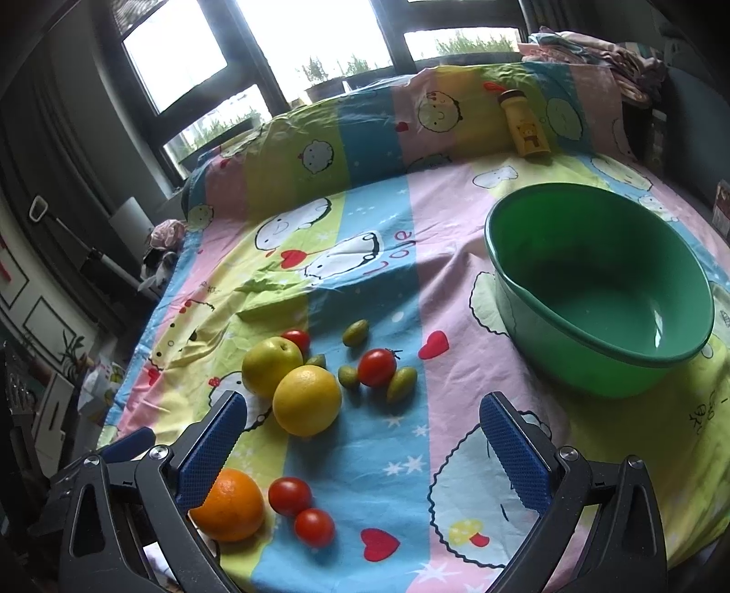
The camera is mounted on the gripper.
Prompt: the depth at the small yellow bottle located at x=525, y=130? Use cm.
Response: 37 cm

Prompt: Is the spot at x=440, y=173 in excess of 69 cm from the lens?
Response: no

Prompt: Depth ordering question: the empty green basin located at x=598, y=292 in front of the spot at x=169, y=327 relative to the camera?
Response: yes

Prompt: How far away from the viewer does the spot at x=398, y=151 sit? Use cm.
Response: 51 cm

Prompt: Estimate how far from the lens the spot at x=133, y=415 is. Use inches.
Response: 11 in

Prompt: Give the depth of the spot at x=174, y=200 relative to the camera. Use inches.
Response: 41 in

